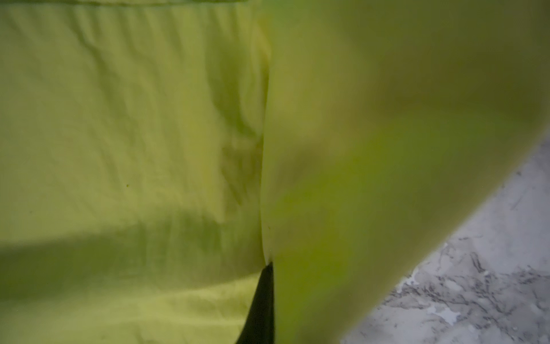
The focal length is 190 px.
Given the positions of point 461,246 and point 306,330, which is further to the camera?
point 461,246

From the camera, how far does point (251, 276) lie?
102 millimetres

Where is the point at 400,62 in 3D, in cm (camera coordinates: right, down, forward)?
(6.3, -5.1, 9.7)

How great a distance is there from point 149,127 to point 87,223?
0.047 m

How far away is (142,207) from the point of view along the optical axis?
85 mm

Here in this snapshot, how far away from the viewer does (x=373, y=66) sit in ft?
0.310

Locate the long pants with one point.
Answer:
(386, 148)

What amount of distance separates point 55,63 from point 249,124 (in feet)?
0.233

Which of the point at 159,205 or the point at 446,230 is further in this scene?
the point at 446,230

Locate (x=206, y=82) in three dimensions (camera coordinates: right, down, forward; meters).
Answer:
(-0.028, -0.033, 0.078)

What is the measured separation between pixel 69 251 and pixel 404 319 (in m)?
0.214

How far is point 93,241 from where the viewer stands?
8.3 centimetres

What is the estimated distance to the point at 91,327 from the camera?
0.096 meters

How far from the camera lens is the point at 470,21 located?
0.327 feet

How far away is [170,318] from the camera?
10.5 centimetres

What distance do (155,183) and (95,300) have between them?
59 millimetres

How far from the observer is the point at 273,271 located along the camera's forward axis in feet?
0.281

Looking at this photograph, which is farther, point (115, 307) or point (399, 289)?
point (399, 289)
